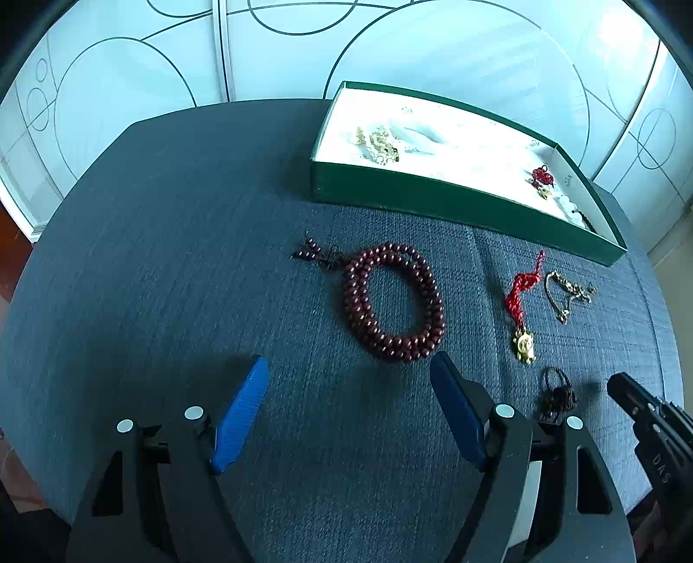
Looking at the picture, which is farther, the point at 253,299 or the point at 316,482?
the point at 253,299

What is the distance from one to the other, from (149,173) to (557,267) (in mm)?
401

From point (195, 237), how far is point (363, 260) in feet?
0.383

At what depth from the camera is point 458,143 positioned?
0.839ft

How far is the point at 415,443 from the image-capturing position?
11.0cm

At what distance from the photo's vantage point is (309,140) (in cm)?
22.7

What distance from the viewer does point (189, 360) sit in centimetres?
12.0

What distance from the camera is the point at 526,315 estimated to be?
0.151m

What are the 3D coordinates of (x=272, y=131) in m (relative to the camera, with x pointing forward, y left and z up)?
(0.235, 0.081, 0.166)

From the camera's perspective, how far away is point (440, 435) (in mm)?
112

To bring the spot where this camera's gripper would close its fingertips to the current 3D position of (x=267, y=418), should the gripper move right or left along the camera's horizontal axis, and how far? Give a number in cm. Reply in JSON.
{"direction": "left", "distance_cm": 3.8}

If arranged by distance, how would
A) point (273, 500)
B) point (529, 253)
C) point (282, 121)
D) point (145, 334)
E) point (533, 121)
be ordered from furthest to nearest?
point (533, 121)
point (282, 121)
point (529, 253)
point (145, 334)
point (273, 500)

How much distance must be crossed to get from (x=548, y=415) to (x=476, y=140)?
0.309 meters

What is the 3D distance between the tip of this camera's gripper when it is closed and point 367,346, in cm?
1.1

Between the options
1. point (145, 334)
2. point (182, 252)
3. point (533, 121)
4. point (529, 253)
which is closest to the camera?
point (145, 334)

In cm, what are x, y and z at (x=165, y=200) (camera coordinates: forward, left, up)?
(17.7, 15.7, 7.6)

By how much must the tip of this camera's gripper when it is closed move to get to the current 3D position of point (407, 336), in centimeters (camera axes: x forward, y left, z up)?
(0.5, -3.1, 1.0)

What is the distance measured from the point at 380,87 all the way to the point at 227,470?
387 mm

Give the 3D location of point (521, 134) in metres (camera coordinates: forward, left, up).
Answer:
(0.272, -0.246, 0.222)

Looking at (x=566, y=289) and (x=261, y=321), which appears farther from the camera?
(x=566, y=289)

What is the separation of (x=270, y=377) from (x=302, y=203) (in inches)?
4.74

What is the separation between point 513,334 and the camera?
142mm

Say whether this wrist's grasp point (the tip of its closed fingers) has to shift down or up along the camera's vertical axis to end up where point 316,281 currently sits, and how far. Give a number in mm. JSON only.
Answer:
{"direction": "up", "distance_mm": 39}

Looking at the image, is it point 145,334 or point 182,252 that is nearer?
point 145,334

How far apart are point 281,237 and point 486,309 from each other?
0.451ft

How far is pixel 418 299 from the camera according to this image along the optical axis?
0.488 ft

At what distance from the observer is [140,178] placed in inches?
7.63
